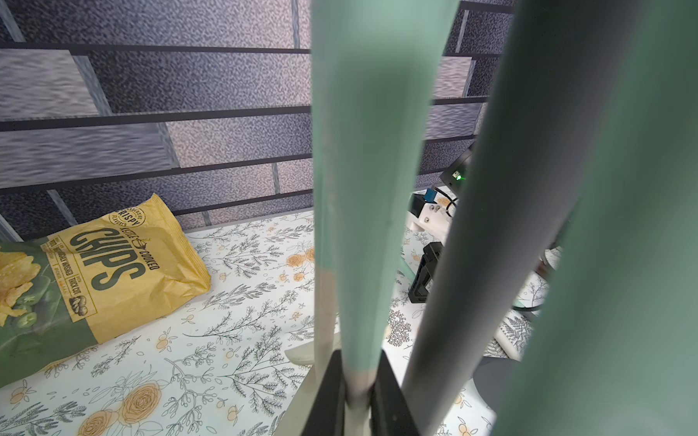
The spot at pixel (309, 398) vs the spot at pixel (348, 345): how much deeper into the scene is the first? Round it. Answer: 0.06 m
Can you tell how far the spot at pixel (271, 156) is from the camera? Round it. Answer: 0.54 m
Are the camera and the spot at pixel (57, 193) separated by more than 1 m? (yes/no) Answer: no
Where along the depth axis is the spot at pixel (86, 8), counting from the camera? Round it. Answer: 0.34 m
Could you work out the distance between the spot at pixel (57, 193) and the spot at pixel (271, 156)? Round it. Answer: 0.35 m
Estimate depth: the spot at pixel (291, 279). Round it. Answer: 0.45 m
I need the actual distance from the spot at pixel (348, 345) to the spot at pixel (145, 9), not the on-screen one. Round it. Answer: 0.50 m
